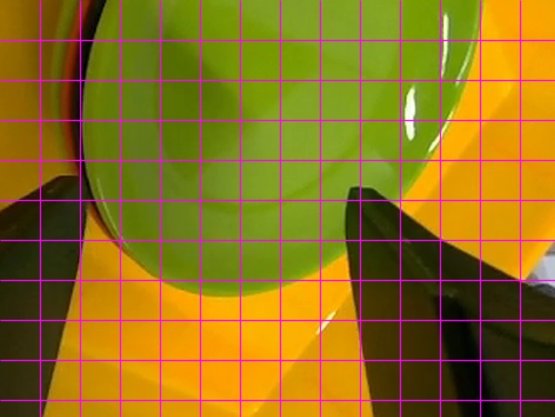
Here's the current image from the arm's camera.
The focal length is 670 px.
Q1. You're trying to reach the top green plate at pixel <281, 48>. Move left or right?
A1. right

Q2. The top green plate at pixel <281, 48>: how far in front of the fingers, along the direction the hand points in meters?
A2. 0.061

